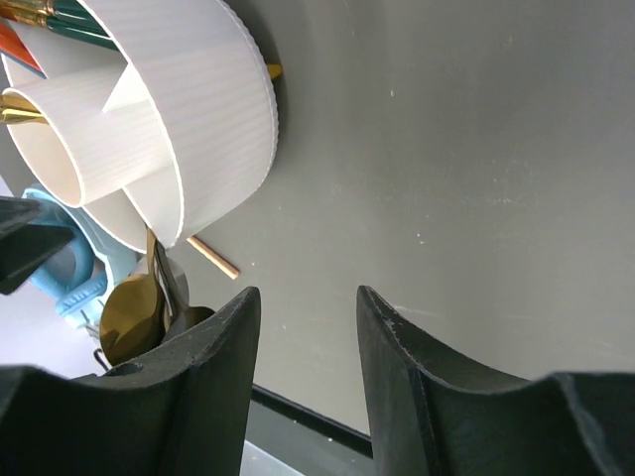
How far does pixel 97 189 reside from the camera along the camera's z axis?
0.645 ft

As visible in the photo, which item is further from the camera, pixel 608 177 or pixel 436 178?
pixel 436 178

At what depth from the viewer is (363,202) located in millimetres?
246

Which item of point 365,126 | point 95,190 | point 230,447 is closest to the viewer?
point 230,447

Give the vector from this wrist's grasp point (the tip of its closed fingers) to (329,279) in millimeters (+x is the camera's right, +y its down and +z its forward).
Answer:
(13, 9, 153)

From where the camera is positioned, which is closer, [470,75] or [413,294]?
[470,75]

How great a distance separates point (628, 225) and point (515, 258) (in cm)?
5.1

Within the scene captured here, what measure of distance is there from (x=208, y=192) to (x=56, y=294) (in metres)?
0.465

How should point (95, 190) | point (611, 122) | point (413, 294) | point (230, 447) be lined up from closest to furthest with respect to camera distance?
point (230, 447) → point (611, 122) → point (95, 190) → point (413, 294)

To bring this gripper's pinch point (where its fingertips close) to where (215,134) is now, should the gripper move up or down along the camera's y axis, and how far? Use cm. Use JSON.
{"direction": "up", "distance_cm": 7.2}

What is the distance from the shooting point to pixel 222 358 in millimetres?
86

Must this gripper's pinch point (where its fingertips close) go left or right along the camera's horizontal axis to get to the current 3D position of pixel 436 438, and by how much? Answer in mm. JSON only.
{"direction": "right", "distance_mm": 21}

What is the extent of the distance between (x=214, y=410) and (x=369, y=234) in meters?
0.191

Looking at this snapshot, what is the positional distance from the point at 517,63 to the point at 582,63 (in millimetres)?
24

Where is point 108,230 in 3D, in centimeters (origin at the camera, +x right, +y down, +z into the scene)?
(-14.0, -0.7, 25.9)

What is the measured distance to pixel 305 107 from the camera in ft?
0.772

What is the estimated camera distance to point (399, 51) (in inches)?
7.38

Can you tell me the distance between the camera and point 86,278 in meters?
0.578

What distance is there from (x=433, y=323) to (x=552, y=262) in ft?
0.298

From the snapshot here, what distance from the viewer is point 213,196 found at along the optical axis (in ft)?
0.676

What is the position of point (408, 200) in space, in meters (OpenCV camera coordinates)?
(0.053, -0.024, 0.227)

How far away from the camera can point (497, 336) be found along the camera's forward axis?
0.780 ft

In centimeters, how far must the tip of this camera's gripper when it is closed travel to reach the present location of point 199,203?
8.5

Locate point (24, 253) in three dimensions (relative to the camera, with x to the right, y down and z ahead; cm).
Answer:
(-25.3, 1.0, 33.1)

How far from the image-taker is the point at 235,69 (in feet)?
0.640

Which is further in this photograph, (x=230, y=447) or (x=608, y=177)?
(x=608, y=177)

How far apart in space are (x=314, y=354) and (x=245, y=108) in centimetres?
24.7
